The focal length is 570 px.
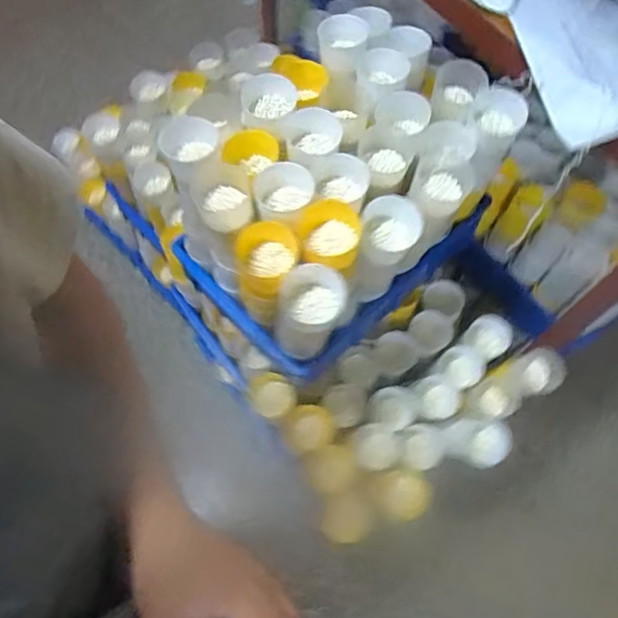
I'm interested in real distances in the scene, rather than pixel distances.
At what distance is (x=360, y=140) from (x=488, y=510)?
1012mm

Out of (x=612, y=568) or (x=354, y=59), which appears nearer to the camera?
(x=354, y=59)

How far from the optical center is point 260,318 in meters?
0.741

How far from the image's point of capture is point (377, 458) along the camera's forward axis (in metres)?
0.799

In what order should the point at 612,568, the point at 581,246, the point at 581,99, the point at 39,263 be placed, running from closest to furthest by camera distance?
the point at 39,263, the point at 581,99, the point at 581,246, the point at 612,568

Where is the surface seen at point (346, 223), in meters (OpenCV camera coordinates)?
(0.039, -0.090, 0.590)

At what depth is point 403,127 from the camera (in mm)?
663

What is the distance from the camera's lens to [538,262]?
95.5cm

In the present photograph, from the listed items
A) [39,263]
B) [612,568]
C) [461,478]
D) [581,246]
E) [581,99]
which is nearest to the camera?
[39,263]

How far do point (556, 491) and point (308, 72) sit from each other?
109.6cm

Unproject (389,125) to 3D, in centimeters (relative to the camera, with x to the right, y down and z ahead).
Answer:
(9.4, -21.4, 66.3)

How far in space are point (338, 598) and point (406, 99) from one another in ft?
3.466

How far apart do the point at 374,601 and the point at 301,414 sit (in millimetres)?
673

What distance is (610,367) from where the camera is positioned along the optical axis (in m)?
1.374

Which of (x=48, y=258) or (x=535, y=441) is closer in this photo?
(x=48, y=258)

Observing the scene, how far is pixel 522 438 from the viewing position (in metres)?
1.358

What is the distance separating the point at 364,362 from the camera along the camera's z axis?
869 millimetres

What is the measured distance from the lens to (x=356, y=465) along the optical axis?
0.808 m

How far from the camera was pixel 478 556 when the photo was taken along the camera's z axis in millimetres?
1299

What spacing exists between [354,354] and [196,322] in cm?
34.7

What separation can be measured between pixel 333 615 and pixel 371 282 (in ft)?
2.910

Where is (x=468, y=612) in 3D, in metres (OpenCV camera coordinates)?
(0.345, 0.657, 1.227)

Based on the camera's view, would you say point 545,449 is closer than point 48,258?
No
